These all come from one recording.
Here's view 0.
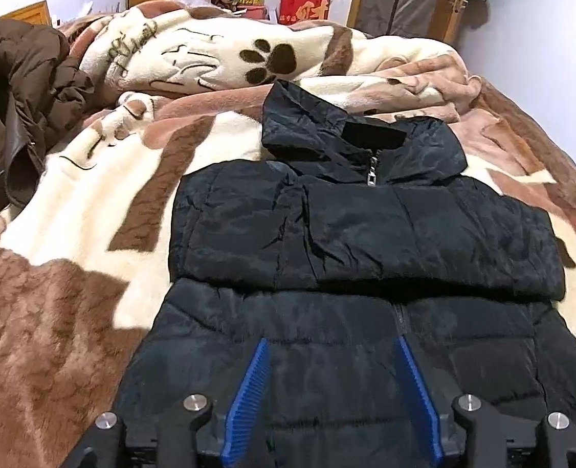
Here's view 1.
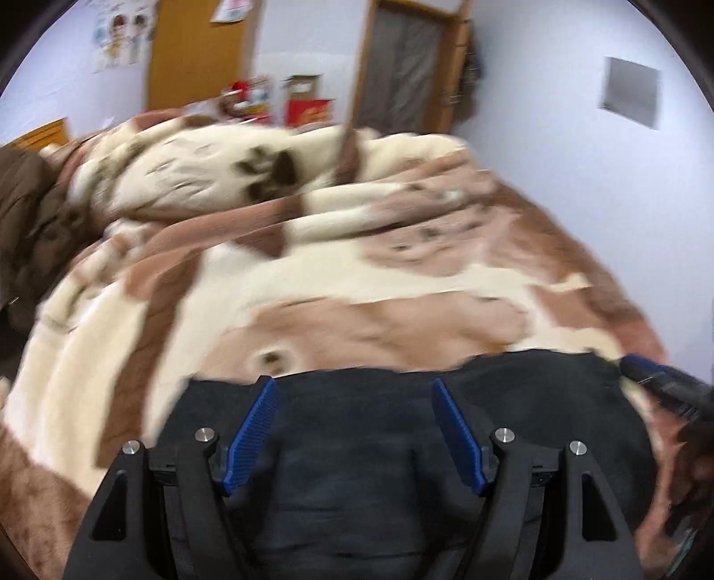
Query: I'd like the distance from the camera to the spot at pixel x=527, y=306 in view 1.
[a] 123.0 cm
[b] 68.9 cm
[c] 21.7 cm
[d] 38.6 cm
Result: d
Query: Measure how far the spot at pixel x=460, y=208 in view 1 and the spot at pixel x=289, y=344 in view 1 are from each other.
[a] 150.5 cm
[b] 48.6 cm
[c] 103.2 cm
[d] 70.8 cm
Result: b
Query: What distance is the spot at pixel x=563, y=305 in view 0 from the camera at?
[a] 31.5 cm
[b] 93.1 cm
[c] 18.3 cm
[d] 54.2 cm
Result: a
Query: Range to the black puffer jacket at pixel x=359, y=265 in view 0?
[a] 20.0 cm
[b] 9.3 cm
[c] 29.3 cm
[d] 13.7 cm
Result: c
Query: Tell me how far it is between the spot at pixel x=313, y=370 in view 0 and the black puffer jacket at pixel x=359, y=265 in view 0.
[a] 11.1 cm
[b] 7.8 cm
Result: a
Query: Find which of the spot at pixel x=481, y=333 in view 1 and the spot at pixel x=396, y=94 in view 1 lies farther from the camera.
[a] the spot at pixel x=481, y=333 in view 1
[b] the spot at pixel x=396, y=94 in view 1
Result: b
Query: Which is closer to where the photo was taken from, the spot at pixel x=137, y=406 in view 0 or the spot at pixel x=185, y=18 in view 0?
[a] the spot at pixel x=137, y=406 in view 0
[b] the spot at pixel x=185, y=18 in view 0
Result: a
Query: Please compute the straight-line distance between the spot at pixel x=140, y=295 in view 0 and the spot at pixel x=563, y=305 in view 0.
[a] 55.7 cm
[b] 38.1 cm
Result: a
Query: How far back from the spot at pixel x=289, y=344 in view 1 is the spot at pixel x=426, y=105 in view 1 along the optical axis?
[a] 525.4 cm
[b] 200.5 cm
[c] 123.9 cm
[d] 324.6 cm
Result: b
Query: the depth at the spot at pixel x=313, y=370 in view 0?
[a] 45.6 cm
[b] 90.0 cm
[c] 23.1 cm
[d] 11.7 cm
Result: c
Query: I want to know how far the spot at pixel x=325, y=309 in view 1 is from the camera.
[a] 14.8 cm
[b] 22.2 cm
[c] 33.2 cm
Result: c
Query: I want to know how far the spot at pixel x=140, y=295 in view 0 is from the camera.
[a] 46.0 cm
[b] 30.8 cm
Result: b
